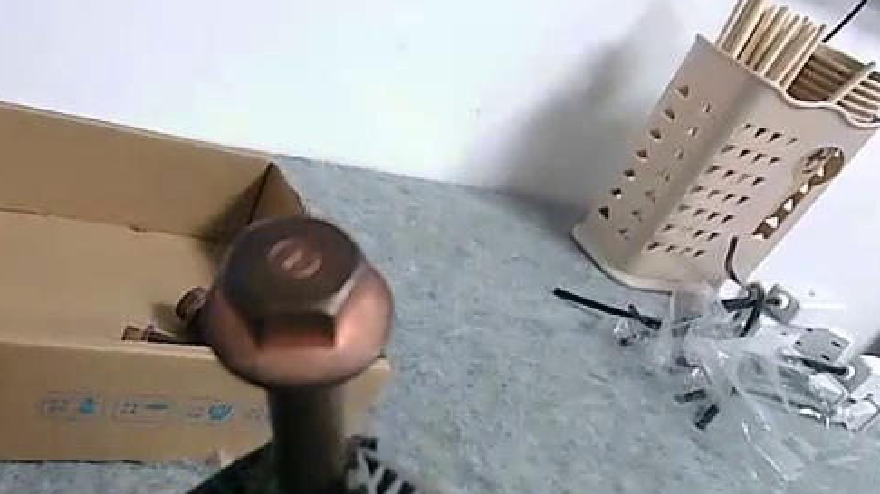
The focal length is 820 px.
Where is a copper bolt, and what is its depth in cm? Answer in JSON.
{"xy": [297, 297], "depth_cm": 8.9}
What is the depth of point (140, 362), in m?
0.246
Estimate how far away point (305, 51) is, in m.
0.481
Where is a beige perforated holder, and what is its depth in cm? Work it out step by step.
Location: (736, 163)
Edges: (656, 288), (782, 91)
Apparent size = √((782 - 656)² + (288 - 91)²) = 234 px
True size ≈ 14.8 cm
Depth = focal length × true size / apparent size = 820 × 14.8 / 234 = 51.9 cm
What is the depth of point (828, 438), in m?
0.504
